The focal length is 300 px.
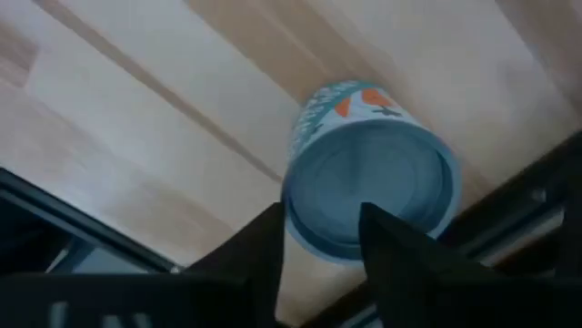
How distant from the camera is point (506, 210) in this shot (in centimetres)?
15.4

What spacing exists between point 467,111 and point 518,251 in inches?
3.31

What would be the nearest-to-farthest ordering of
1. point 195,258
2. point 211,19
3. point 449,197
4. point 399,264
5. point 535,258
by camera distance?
point 399,264 < point 449,197 < point 211,19 < point 535,258 < point 195,258

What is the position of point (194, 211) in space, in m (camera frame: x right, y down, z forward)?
(-0.062, 0.028, 0.181)

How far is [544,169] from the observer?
0.485 ft

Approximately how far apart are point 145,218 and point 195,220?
32mm

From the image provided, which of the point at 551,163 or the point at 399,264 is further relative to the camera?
the point at 551,163

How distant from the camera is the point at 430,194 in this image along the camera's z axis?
0.107 m

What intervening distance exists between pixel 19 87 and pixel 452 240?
9.78 inches

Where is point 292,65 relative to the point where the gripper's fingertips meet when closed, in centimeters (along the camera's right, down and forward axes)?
(-1.1, -6.6, 3.0)

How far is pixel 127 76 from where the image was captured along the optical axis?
0.484 ft

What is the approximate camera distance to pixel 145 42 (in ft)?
0.458

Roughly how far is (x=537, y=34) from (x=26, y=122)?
0.259m

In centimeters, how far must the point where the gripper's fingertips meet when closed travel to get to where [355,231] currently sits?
1.8

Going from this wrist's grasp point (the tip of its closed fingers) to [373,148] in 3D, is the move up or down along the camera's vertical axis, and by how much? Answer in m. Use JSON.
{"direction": "up", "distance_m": 0.025}

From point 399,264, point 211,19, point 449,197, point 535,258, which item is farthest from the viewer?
point 535,258

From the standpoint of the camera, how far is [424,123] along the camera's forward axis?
14.6cm

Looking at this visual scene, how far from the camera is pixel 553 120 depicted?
141mm

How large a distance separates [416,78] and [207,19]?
0.330 feet

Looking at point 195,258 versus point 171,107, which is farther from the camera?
point 195,258

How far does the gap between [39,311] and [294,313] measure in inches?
7.92

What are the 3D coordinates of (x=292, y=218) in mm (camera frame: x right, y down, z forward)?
(-1, 19, 108)

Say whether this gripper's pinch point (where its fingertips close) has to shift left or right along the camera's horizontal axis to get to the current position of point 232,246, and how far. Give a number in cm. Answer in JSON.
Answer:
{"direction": "left", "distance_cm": 2.5}

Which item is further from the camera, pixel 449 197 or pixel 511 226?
pixel 511 226

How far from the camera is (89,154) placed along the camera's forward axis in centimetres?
16.9

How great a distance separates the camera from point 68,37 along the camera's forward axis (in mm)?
141

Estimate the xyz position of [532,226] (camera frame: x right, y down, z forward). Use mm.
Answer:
(121, 30, 149)
